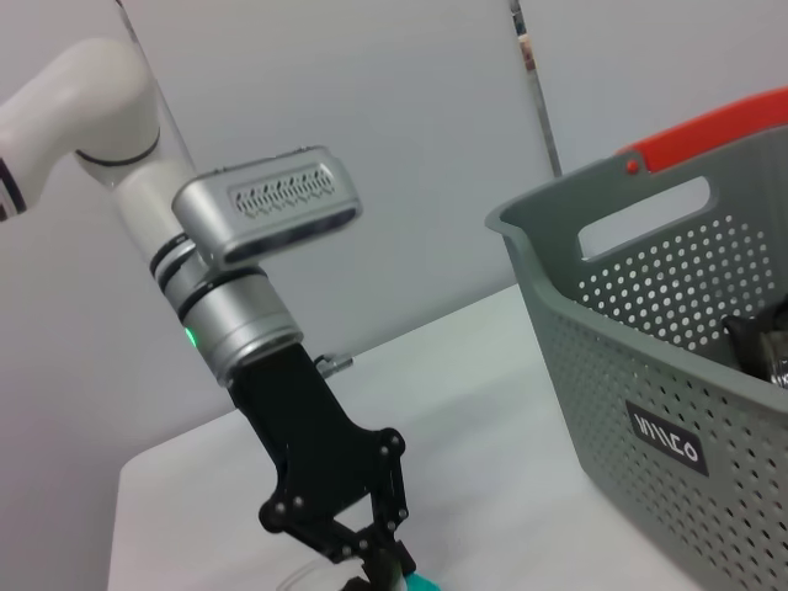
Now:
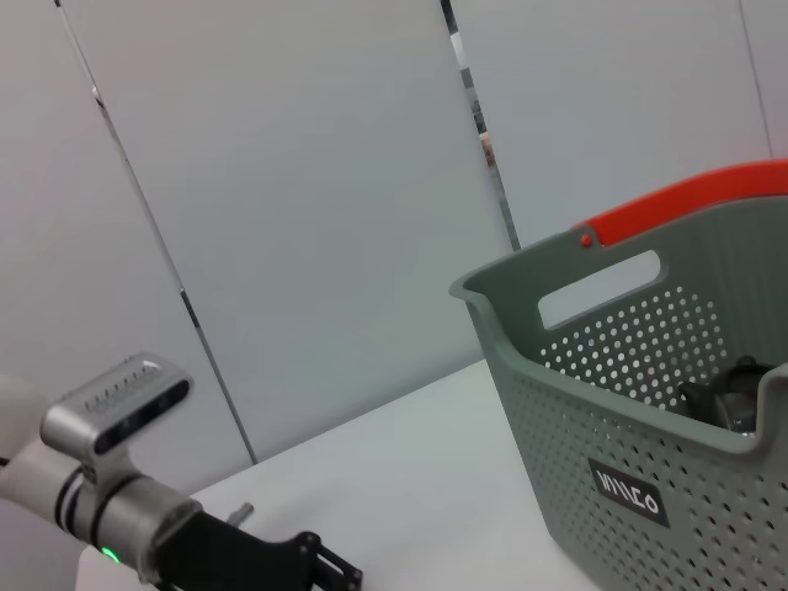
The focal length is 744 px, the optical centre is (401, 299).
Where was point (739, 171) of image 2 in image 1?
out of view
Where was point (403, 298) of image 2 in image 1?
[437, 221]
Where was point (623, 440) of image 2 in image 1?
[664, 386]
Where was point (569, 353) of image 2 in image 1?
[609, 286]
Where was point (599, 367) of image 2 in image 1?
[639, 300]
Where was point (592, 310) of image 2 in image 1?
[635, 241]
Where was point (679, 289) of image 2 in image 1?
[728, 219]
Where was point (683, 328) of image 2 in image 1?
[731, 259]
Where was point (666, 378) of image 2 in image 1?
[710, 311]
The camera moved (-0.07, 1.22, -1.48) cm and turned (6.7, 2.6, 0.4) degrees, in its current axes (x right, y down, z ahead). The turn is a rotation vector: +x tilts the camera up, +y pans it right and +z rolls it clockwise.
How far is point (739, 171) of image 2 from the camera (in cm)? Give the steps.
In image 1: out of view, so can't triangulate
Depth by eye ≈ 53.9 cm
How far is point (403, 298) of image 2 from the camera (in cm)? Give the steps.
In image 1: (437, 221)
Lens distortion: small
With the camera's turn undone = (437, 221) rotated by (-6.7, -2.6, -0.4) degrees = (403, 308)
Shift in y = 308 - 298 = 10 px
Pixels from centre = 308 - 299 = 9 px
Depth = (focal length * move down - pixels from centre * move ahead) / shift = (744 * 1.22 - 9 * (-1.48)) / 10 = (907.68 - (-13.32)) / 10 = 921 / 10 = 92.1 cm
